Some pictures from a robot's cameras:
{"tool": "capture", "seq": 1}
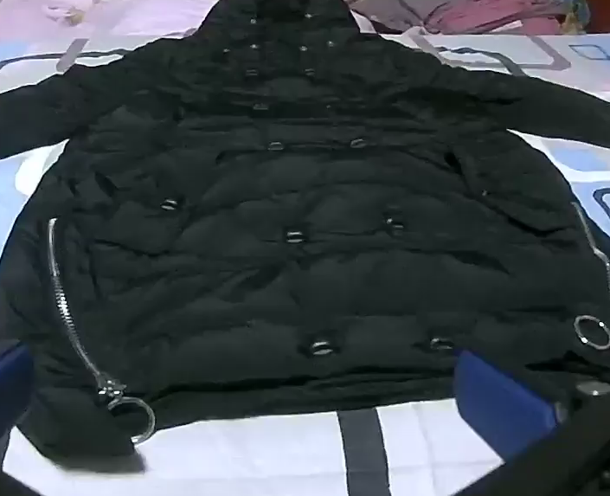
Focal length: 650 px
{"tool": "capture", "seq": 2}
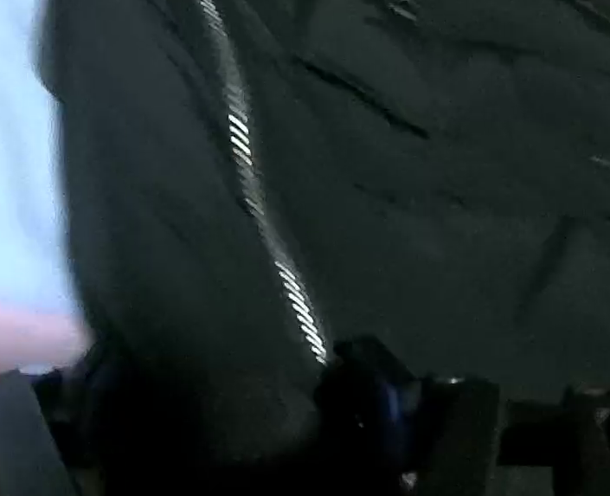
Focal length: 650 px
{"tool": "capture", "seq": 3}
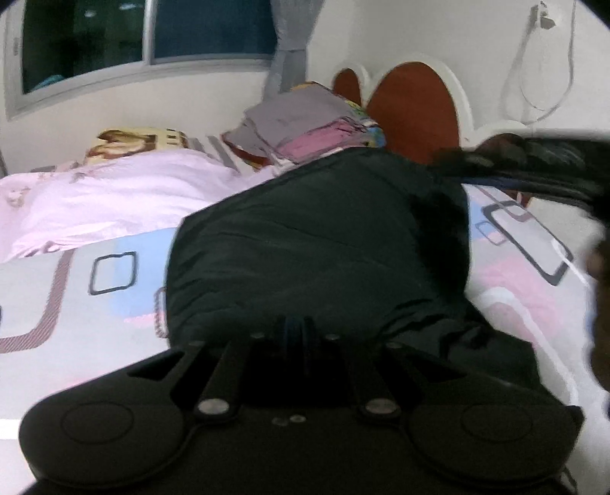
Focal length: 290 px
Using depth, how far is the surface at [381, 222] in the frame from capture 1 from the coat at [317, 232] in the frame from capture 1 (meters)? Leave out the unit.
0.052
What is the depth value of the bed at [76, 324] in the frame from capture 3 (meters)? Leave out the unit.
0.236
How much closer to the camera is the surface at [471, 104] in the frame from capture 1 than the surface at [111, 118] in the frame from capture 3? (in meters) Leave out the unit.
0.364
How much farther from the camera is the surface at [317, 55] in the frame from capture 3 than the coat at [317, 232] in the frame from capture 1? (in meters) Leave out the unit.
0.890
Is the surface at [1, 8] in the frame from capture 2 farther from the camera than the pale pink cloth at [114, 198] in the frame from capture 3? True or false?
false
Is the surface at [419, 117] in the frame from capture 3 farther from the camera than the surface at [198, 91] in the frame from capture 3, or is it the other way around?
surface at [198, 91] in the frame from capture 3
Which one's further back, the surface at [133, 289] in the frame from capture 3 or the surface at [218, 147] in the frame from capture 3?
surface at [218, 147] in the frame from capture 3
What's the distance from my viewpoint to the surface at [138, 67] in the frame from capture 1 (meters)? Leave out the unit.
0.794
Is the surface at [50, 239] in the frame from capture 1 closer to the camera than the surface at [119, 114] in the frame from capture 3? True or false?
true
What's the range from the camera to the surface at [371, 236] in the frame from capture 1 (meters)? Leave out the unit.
0.491
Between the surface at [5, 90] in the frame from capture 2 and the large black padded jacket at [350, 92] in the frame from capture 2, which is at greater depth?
large black padded jacket at [350, 92] in the frame from capture 2
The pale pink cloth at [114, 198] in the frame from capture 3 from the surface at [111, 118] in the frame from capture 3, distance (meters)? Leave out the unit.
1.112
